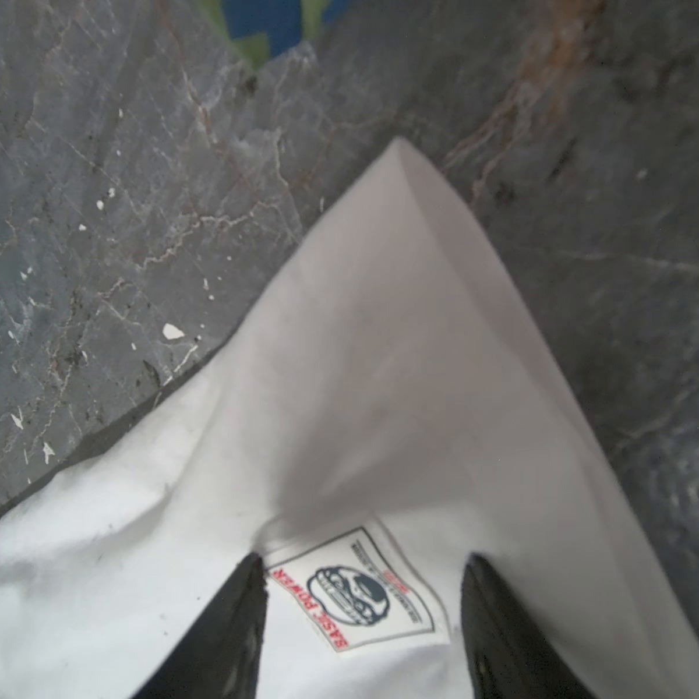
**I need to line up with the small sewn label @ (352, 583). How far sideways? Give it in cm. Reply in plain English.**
Roughly 0.3 cm to the left for the small sewn label @ (352, 583).

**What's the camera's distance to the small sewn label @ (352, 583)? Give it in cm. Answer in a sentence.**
The small sewn label @ (352, 583) sits about 10.5 cm away.

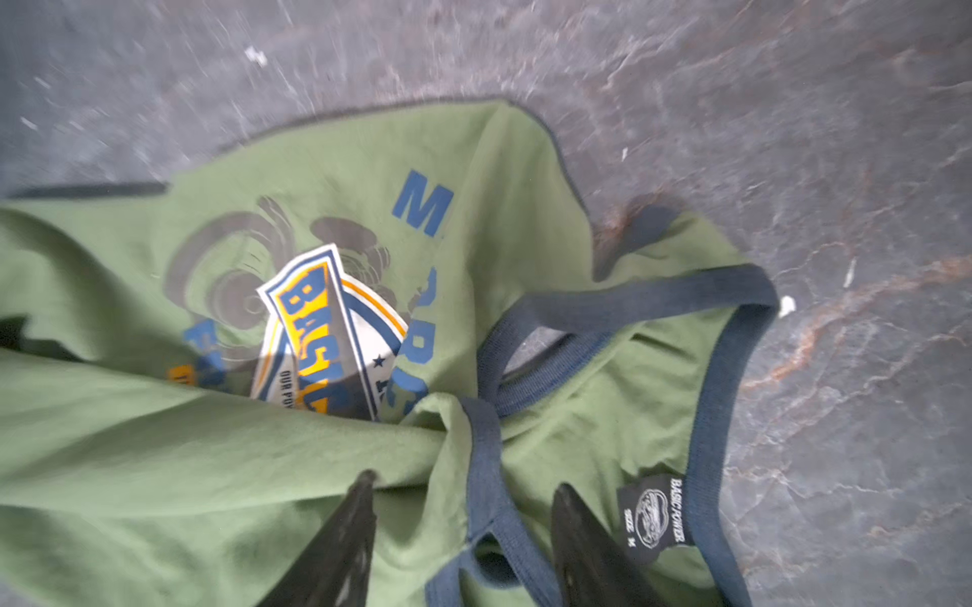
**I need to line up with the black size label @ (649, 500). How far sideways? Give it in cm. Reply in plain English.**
Roughly 10.3 cm to the right for the black size label @ (649, 500).

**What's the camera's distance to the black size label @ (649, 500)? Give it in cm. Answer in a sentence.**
The black size label @ (649, 500) sits about 18.7 cm away.

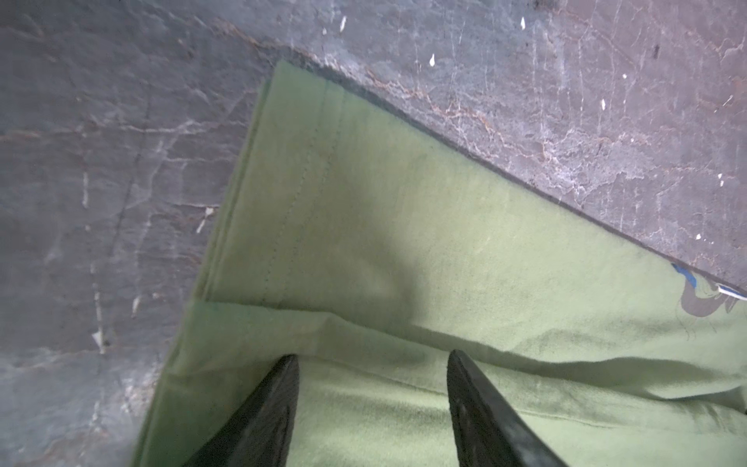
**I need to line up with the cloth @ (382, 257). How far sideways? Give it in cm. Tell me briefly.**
Roughly 0.5 cm to the right for the cloth @ (382, 257).

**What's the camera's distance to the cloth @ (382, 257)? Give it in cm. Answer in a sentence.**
The cloth @ (382, 257) sits about 10.8 cm away.

